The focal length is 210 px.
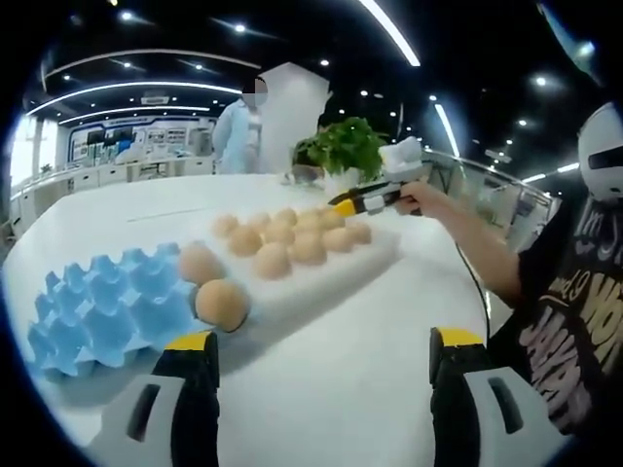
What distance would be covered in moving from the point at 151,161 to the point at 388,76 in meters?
4.171

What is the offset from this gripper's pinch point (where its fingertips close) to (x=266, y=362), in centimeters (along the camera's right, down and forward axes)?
(-3.7, 4.0, 0.2)

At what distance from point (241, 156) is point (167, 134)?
16.074ft

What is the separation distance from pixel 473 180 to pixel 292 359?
6363 millimetres

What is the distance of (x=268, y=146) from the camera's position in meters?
3.065

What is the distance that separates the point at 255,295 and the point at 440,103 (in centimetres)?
464.8

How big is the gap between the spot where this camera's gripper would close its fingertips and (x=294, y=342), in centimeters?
4.6

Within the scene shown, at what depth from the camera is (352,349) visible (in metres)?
0.151

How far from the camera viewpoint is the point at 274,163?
10.582ft

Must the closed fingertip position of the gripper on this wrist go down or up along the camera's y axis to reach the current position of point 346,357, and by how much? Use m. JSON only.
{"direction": "down", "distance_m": 0.044}

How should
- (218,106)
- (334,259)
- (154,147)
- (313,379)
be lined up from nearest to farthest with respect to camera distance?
(313,379) → (334,259) → (154,147) → (218,106)

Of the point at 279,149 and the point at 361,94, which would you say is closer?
the point at 279,149

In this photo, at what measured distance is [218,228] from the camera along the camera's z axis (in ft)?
0.784

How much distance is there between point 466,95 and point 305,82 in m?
3.045

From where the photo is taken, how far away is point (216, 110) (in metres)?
4.346

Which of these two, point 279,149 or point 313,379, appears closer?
point 313,379

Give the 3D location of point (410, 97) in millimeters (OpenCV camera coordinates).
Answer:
(1838, -2859, 3186)

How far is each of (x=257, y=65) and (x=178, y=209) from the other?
427.2 centimetres

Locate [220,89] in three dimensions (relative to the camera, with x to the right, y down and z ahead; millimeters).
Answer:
(-2391, -3560, 3570)

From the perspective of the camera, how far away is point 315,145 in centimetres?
80.5

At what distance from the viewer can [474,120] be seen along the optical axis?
9.600ft

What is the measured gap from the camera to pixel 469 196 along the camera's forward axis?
4.641m

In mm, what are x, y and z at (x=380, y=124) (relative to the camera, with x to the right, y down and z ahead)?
(1384, -2628, 4086)

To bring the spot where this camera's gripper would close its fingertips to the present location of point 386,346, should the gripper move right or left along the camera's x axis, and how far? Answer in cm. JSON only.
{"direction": "right", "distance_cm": 6.1}

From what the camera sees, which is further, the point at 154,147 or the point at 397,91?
the point at 397,91

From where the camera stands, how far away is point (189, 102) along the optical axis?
12.725 ft

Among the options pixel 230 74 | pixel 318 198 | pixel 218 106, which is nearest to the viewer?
pixel 318 198
